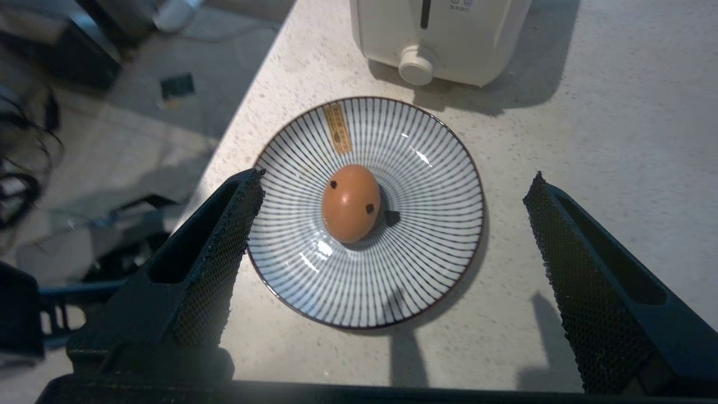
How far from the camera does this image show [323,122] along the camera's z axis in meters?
0.303

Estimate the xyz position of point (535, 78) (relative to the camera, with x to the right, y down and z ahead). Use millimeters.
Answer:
(146, -104, 301)

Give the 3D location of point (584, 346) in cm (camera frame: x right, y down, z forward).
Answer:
(5.5, 3.5, 8.8)

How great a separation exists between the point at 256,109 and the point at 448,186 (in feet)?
0.615

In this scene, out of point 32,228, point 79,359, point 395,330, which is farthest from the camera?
point 32,228

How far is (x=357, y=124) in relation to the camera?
0.985 feet

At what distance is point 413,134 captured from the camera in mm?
286

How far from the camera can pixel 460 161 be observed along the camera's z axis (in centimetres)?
26.6

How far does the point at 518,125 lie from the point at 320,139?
0.162m

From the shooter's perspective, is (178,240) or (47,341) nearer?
(178,240)

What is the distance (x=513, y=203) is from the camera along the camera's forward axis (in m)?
0.272

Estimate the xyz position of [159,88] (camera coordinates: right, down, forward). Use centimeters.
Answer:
(-74.7, -42.3, 132.1)

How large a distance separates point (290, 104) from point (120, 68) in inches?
55.83

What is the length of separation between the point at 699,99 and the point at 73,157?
1618mm

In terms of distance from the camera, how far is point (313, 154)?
303 millimetres

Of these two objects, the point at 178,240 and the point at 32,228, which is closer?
the point at 178,240

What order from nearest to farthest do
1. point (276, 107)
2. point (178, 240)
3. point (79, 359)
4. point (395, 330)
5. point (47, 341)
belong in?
1. point (79, 359)
2. point (178, 240)
3. point (395, 330)
4. point (276, 107)
5. point (47, 341)

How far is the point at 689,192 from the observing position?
0.255 meters

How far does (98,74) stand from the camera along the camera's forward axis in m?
1.294

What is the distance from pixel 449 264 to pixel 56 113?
64.73 inches

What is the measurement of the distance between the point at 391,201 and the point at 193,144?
1.145m

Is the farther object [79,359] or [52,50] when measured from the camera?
[52,50]

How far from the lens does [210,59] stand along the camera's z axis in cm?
134.2
